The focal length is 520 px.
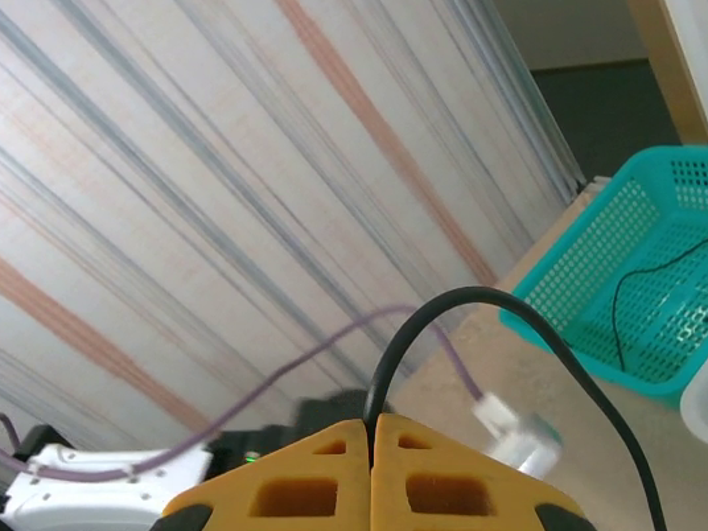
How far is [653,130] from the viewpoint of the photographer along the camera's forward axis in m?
2.22

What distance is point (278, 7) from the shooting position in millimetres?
721

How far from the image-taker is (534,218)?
98.9 centimetres

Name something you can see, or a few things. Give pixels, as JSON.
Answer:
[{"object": "black cable", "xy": [480, 295]}]

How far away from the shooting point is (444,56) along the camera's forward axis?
32.80 inches

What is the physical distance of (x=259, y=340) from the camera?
0.83 metres

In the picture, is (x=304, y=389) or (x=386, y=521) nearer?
(x=386, y=521)

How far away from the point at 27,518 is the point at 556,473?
1.746 feet

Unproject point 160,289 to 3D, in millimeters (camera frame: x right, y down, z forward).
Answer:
(-277, 35, 756)

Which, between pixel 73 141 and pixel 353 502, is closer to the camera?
pixel 353 502

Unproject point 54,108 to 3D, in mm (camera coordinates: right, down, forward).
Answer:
(-373, -195, 652)

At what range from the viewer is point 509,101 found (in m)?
0.90

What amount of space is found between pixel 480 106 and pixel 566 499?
2.926 feet

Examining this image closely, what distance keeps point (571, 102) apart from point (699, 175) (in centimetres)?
241.5

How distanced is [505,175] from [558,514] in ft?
3.06

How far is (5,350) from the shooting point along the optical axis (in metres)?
0.70

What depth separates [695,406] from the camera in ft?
1.49

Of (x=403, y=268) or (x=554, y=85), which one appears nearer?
(x=403, y=268)
